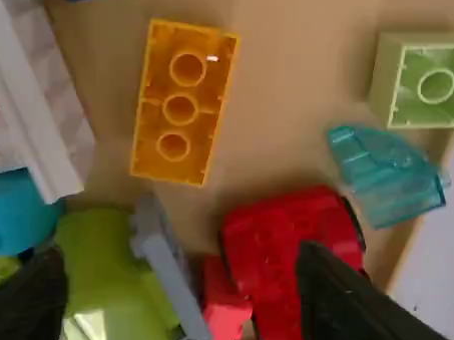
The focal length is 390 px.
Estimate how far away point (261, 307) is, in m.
0.18
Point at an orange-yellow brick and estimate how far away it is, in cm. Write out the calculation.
Position in the image: (181, 103)
Endpoints: (138, 96), (223, 110)
Apparent size = sqrt((223 - 138)^2 + (110 - 96)^2) = 86 px
True size ≈ 3.2 cm
Depth = focal length * true size / apparent size = 390 * 3.2 / 86 = 14.5 cm
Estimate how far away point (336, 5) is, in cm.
15.3
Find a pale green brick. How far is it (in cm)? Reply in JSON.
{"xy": [398, 77], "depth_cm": 14.0}
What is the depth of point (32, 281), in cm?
7.3
